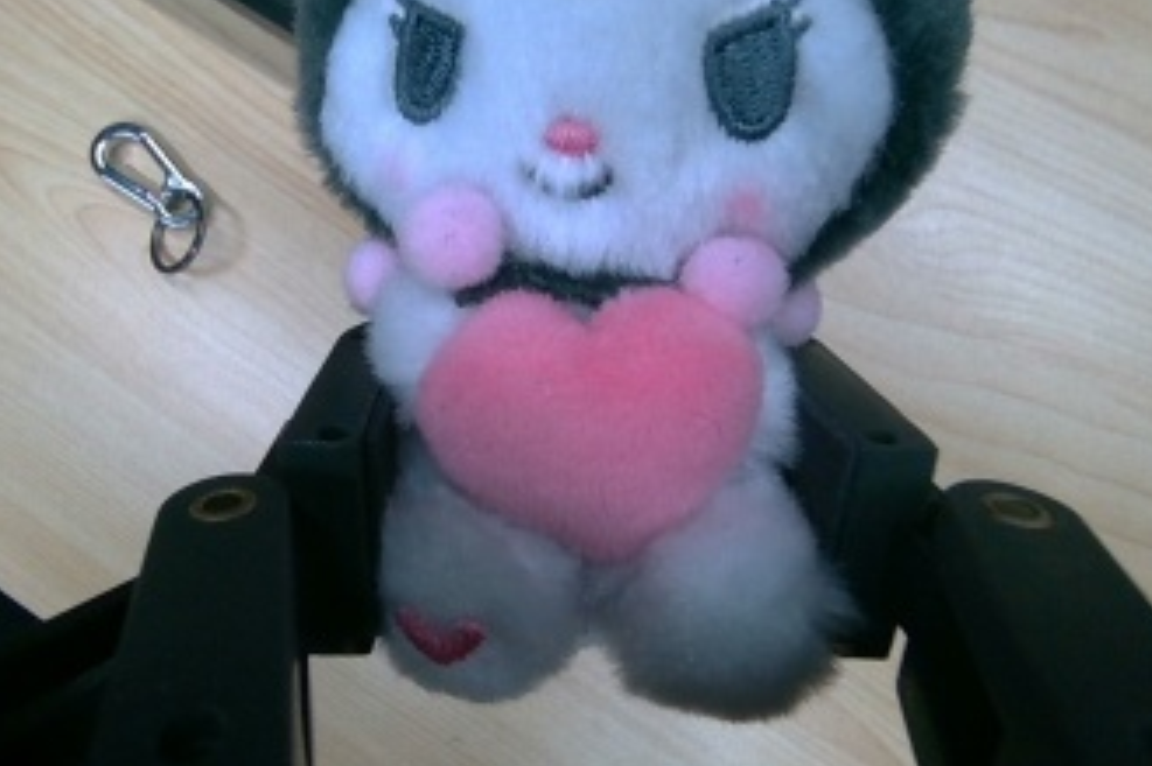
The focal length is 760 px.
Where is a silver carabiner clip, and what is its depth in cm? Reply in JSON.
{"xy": [173, 201], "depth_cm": 27.2}
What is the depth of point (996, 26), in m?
0.244
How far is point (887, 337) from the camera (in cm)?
24.9
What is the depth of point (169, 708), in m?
0.047
